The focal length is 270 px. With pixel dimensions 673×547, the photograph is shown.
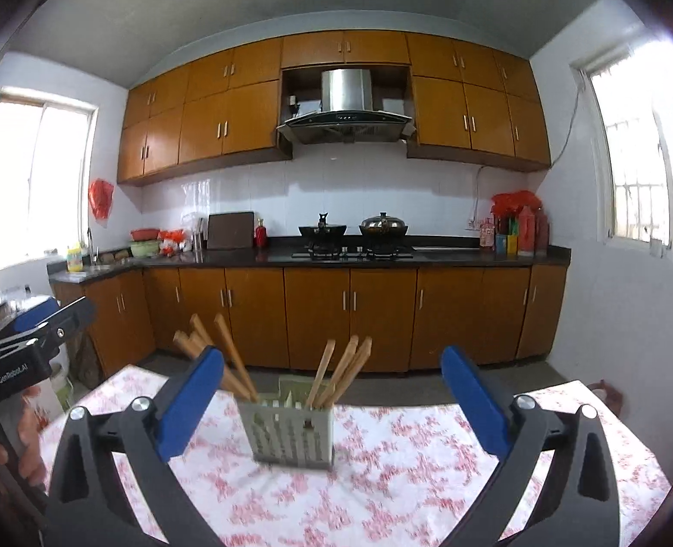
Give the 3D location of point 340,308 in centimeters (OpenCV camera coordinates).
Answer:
(2.1, 19.1, 145.3)

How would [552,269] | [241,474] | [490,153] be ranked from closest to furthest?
1. [241,474]
2. [552,269]
3. [490,153]

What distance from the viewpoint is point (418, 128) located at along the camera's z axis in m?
1.40

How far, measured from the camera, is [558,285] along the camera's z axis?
51.33 inches

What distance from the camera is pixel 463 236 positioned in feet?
6.04

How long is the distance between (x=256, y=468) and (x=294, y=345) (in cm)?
123.6

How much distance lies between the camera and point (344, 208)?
1.88 m

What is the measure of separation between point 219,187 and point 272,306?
45.50 inches

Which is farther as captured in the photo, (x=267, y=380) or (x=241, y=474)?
(x=267, y=380)

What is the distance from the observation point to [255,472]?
29.9 cm

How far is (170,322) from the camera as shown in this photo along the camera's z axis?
1575 mm

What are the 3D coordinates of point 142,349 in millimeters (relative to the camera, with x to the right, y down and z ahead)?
(-1393, 543, 1473)

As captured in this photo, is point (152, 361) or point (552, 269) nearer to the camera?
point (552, 269)

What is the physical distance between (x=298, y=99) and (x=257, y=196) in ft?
2.79

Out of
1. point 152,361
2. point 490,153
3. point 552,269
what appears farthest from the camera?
point 152,361

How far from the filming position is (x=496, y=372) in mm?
1437

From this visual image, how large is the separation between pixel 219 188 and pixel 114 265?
41.09 inches

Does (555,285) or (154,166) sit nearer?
(555,285)

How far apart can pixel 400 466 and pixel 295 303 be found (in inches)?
47.48

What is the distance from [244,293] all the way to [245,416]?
49.58 inches

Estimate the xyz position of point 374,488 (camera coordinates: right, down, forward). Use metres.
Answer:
(0.054, 0.301, 0.278)

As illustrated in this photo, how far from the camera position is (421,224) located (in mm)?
1855

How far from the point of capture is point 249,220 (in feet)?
6.24
